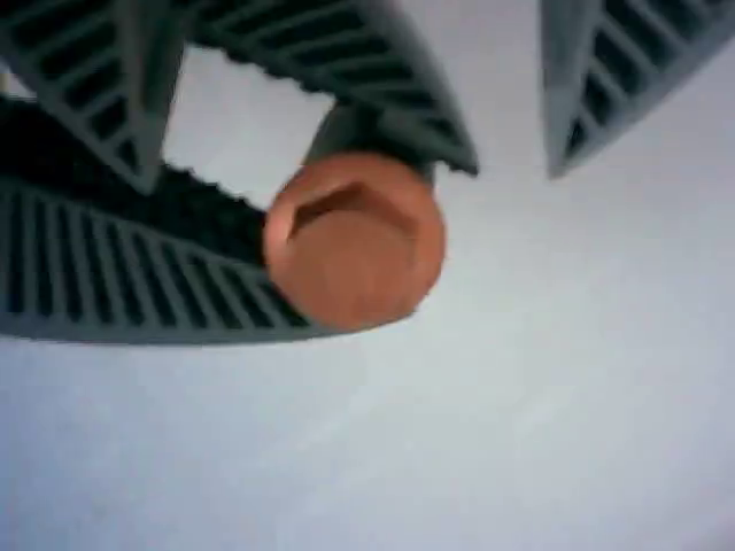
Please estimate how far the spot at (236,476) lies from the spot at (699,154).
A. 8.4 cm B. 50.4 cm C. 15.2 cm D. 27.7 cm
D

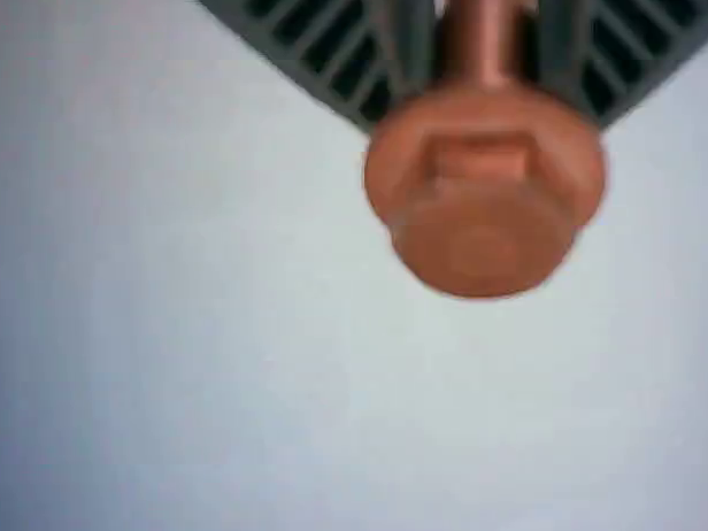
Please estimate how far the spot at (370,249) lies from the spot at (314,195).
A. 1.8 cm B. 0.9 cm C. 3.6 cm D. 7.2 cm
C

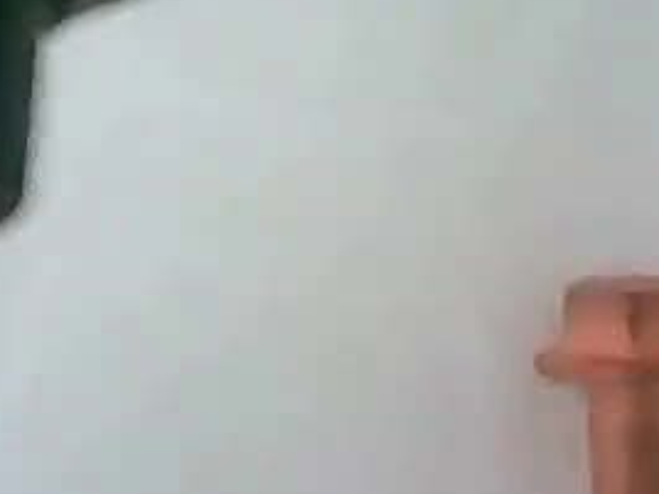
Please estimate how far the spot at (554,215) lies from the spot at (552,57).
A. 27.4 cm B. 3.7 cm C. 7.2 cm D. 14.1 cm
B

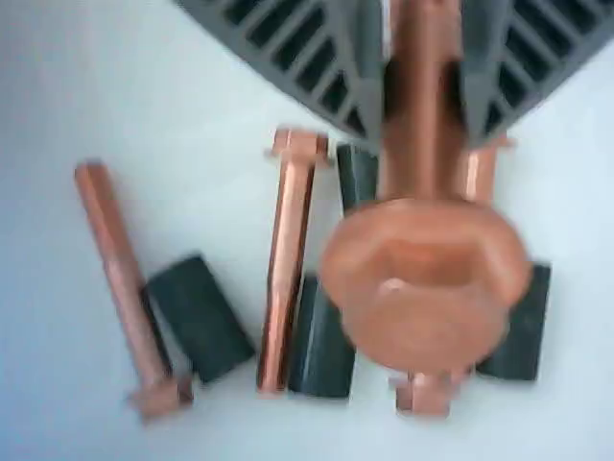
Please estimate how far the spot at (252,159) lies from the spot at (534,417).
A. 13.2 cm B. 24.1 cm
B

